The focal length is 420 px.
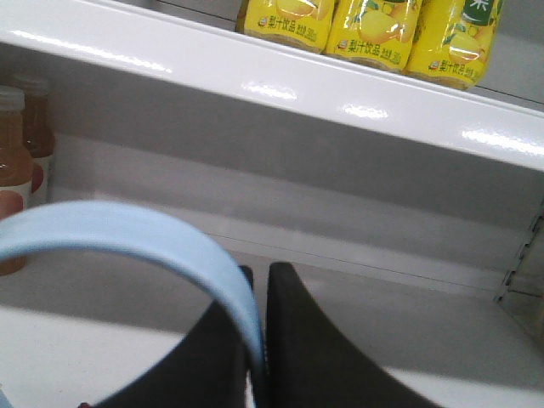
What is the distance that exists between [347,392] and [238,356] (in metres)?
0.020

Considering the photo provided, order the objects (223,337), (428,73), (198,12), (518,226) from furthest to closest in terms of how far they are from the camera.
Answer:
(518,226) → (198,12) → (428,73) → (223,337)

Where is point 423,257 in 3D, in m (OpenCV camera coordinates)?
(0.247, 0.114, 0.661)

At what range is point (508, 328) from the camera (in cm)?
61.3

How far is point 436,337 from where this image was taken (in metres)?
0.540

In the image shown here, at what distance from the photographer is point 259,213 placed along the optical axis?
61.4 cm

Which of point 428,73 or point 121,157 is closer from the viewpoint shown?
point 428,73

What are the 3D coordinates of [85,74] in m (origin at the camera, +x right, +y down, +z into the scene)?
(-0.227, -0.139, 0.528)

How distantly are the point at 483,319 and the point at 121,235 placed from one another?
2.163ft

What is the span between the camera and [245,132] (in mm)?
566

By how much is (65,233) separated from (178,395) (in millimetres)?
43

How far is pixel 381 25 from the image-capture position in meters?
0.327

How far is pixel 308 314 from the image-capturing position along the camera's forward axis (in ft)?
0.288

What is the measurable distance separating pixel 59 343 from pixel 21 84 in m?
0.296

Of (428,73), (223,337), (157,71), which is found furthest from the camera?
(428,73)

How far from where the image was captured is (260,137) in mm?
570

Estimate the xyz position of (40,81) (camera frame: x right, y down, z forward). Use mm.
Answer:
(-271, -125, 503)

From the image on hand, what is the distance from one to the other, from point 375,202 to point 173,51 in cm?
45.4

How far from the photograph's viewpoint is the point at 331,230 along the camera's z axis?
2.074 feet

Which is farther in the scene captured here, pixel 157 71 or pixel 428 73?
pixel 428 73

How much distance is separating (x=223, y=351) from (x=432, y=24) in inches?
13.28

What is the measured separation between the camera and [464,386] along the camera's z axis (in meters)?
0.467

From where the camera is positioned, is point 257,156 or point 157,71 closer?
point 157,71
